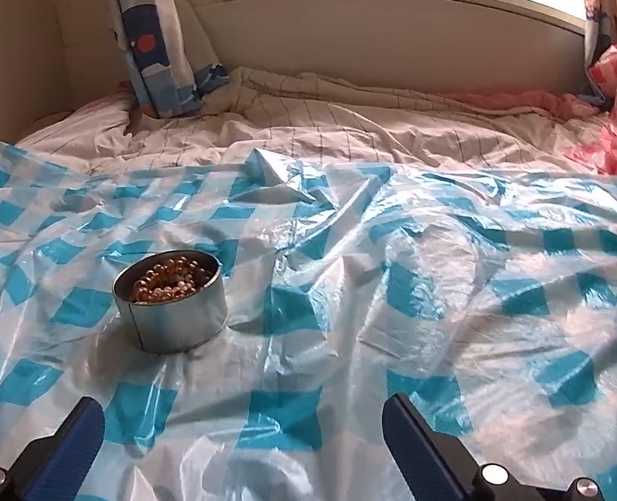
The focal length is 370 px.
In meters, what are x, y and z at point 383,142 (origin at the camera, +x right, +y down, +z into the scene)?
(0.161, -0.227, 0.741)

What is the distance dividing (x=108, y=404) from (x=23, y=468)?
0.20m

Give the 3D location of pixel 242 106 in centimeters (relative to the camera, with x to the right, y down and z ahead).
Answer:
(-18.5, -44.6, 105.9)

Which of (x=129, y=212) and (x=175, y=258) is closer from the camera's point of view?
(x=175, y=258)

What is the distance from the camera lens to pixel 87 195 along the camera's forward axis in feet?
1.90

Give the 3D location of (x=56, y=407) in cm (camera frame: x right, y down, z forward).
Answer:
(-18.7, 11.5, 21.1)

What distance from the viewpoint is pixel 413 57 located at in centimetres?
101.9

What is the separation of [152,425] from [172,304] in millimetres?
95

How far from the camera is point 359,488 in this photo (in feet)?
0.54

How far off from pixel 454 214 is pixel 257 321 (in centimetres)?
26.6

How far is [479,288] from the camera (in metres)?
0.31

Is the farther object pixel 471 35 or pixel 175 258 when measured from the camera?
pixel 471 35

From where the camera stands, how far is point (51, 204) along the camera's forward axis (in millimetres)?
563

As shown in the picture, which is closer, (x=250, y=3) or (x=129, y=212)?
(x=129, y=212)

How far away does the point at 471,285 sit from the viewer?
0.31 m

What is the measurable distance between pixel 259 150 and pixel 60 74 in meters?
1.06

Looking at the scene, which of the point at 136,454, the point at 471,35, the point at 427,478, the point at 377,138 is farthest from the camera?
the point at 471,35

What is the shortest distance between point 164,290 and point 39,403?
0.15 metres

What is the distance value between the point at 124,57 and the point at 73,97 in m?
0.44

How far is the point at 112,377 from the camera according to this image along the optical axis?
0.25 m

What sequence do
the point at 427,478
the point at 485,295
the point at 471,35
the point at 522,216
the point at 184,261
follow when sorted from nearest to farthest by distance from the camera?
1. the point at 427,478
2. the point at 485,295
3. the point at 184,261
4. the point at 522,216
5. the point at 471,35

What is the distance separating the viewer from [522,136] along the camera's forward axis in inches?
33.33

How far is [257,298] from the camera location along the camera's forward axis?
1.050ft
